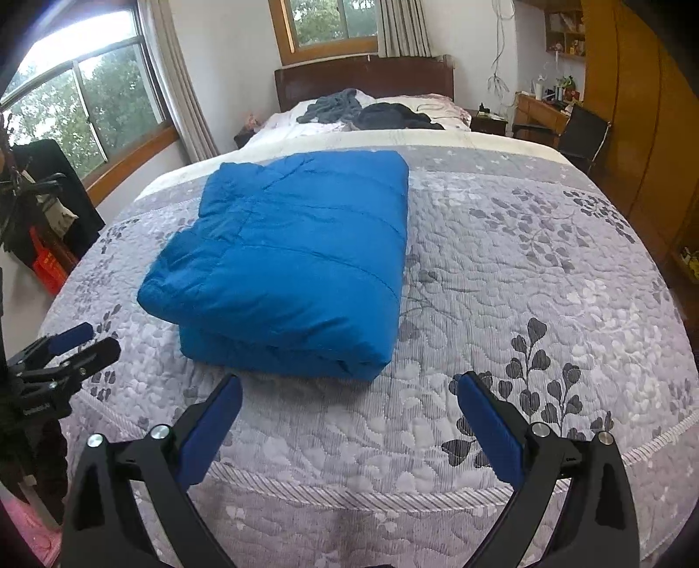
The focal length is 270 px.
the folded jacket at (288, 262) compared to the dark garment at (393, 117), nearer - the folded jacket
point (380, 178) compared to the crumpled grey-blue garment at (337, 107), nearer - point (380, 178)
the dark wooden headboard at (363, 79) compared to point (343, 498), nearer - point (343, 498)
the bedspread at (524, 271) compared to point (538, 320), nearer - point (538, 320)
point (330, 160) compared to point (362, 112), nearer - point (330, 160)
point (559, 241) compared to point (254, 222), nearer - point (254, 222)
